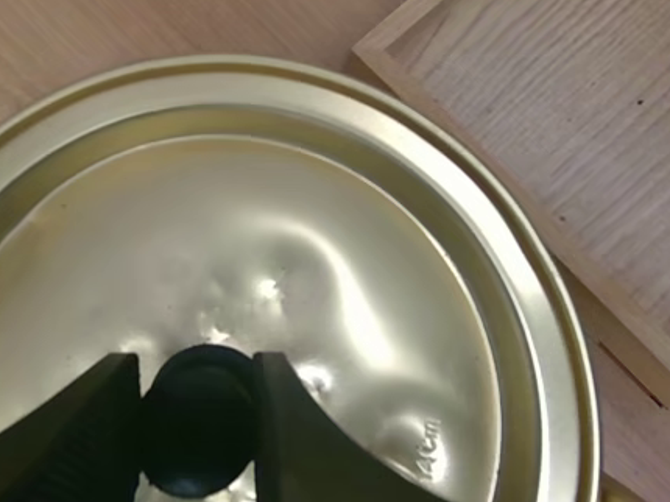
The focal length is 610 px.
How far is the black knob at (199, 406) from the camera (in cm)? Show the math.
True span ≈ 3.0 cm
Edges: (199, 345), (199, 498)
Apparent span = 498 − 345 = 153 px
Distance from the camera = focal length × true span / apparent span = 610 × 3.0 / 153 = 12.0 cm
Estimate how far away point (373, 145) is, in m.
0.146
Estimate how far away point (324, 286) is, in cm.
14.2
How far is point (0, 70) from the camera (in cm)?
22.8
